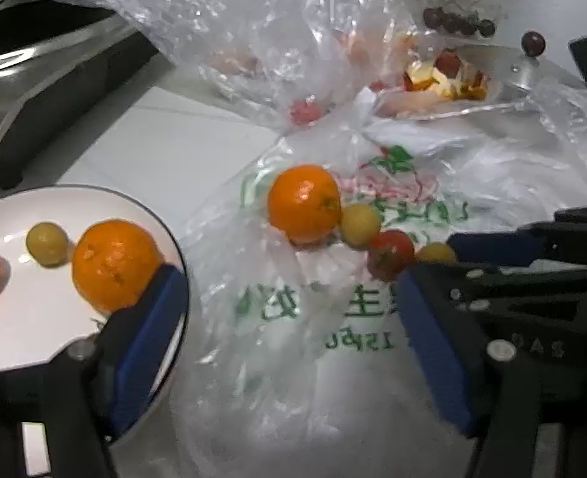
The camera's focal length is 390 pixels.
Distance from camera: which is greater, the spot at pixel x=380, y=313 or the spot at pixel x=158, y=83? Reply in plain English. My answer is the spot at pixel x=158, y=83.
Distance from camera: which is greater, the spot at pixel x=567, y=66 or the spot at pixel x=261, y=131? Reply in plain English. My answer is the spot at pixel x=567, y=66.
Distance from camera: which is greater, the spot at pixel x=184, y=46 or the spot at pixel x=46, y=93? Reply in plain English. My answer is the spot at pixel x=184, y=46.
